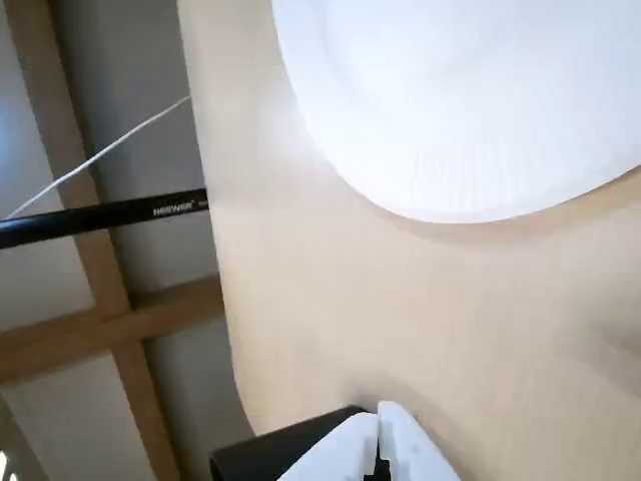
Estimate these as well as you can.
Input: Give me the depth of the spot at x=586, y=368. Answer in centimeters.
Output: 10.8
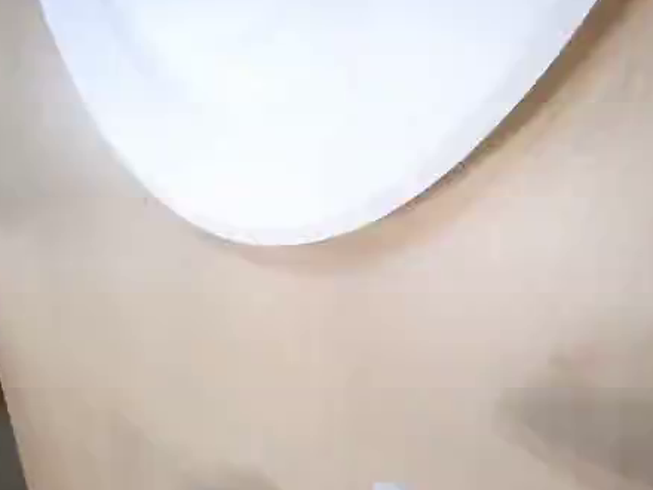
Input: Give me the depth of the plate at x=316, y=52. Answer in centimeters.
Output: 12.0
